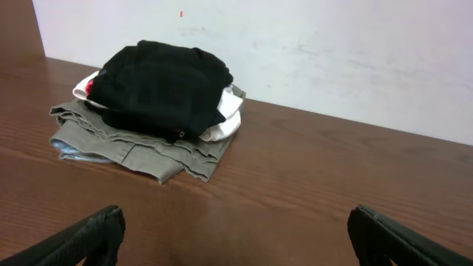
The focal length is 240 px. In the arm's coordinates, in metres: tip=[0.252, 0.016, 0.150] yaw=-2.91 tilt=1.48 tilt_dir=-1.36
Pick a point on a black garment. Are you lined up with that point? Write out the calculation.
Black garment: at (163, 80)
Where the gripper would land if it went straight down: below the picture
Offset right in the picture ≈ -0.099 m
Offset up in the picture ≈ 0.275 m
Picture right, in the arm's axes = (cos(yaw), sin(yaw)) = (cos(-2.91), sin(-2.91)) = (-0.973, -0.230)
Picture up, in the arm's axes = (-sin(yaw), cos(yaw)) = (0.230, -0.973)
Move = offset right · picture right + offset up · picture up = -0.099 · (-0.973, -0.230) + 0.275 · (0.230, -0.973) = (0.160, -0.245) m
Goal = tip + move = (0.252, 0.016) + (0.160, -0.245) = (0.412, -0.229) m
Length of the move = √(0.160² + (-0.245)²) = 0.293 m
Lined up (within 0.02 m)? 0.293 ≥ 0.02, so no
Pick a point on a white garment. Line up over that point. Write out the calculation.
White garment: at (220, 131)
Where the gripper would land if it went straight down: below the picture
Offset right in the picture ≈ -0.005 m
Offset up in the picture ≈ 0.259 m
Picture right, in the arm's axes = (cos(yaw), sin(yaw)) = (cos(-2.91), sin(-2.91)) = (-0.973, -0.230)
Picture up, in the arm's axes = (-sin(yaw), cos(yaw)) = (0.230, -0.973)
Move = offset right · picture right + offset up · picture up = -0.005 · (-0.973, -0.230) + 0.259 · (0.230, -0.973) = (0.064, -0.251) m
Goal = tip + move = (0.252, 0.016) + (0.064, -0.251) = (0.316, -0.235) m
Length of the move = √(0.064² + (-0.251)²) = 0.259 m
Already lined up (within 0.02 m)? 0.259 ≥ 0.02, so no
